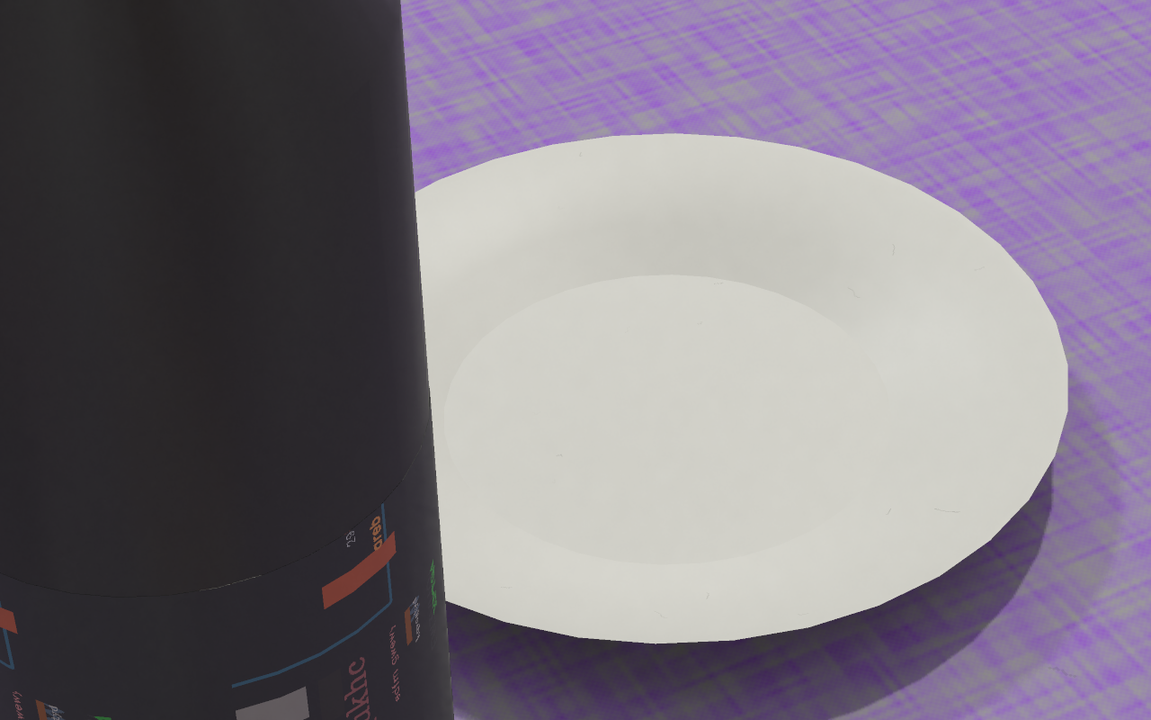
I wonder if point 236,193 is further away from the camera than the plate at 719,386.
no
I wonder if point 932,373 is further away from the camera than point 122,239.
yes
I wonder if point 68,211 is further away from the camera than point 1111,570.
no
